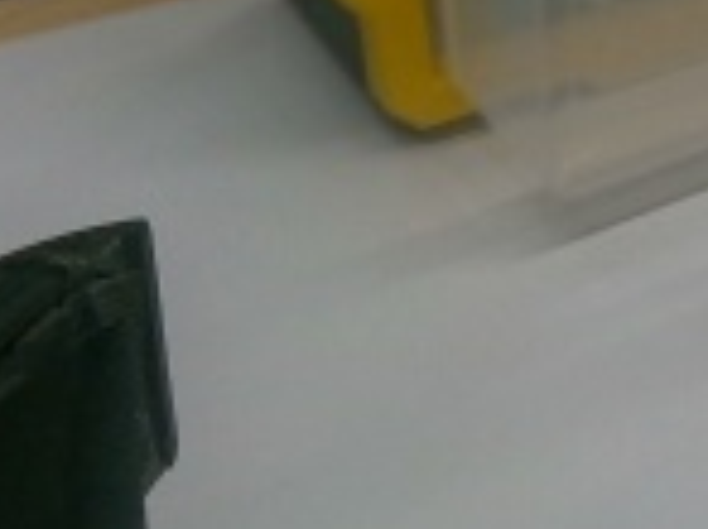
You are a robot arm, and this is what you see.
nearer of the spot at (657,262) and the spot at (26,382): the spot at (26,382)
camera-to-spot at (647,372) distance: 262 mm
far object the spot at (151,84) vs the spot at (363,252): the spot at (151,84)
